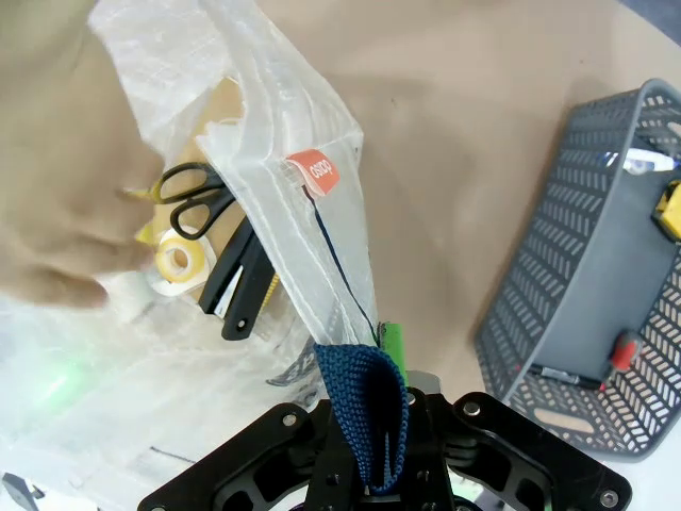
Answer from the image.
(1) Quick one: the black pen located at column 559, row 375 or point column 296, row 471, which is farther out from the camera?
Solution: black pen located at column 559, row 375
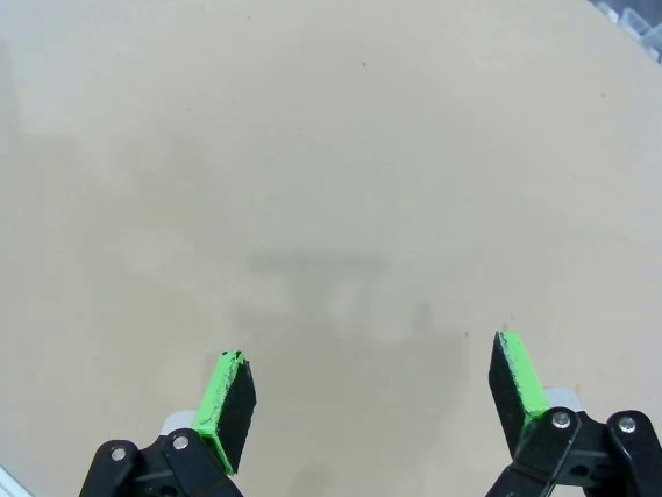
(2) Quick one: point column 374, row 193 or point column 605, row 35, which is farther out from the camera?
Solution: point column 605, row 35
